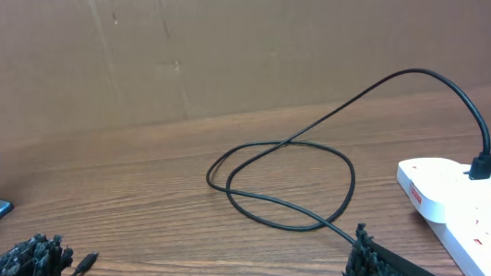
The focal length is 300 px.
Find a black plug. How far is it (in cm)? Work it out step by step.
Position in the image: (482, 165)
Edges: (478, 179), (486, 153)
Apparent size = √((486 - 478)² + (179 - 153)²) = 27 px
True size ≈ 2.4 cm
Distance from the camera = focal length · true size / apparent size = 300 · 2.4 / 27 = 26.7 cm
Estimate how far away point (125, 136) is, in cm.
64.3
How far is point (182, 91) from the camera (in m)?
0.63
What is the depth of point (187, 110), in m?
0.65
